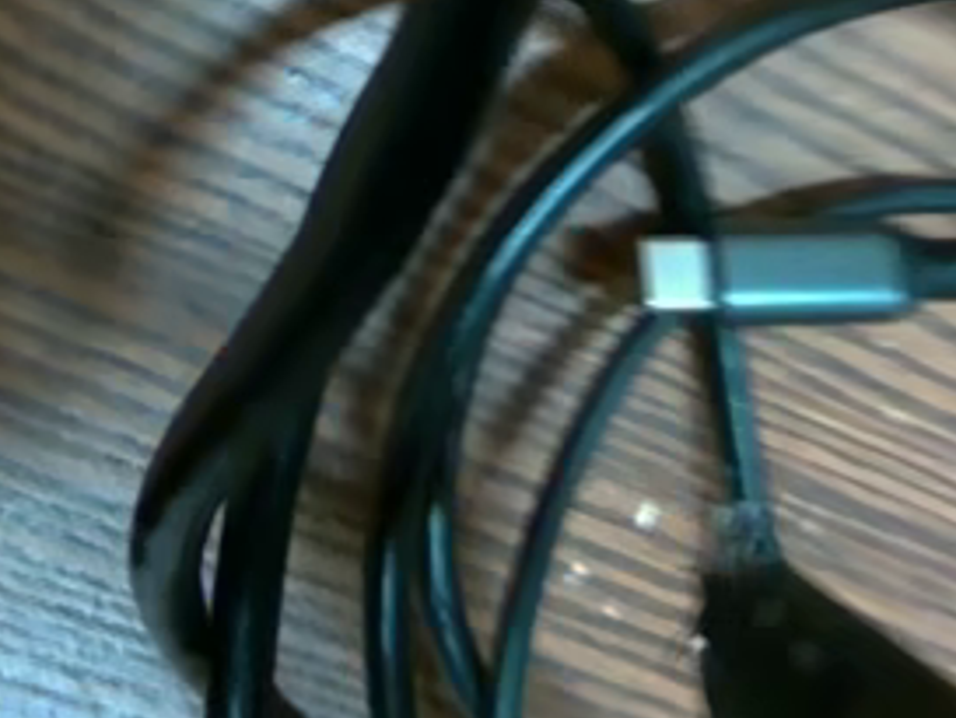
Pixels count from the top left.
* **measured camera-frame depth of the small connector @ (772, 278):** 4.8 in
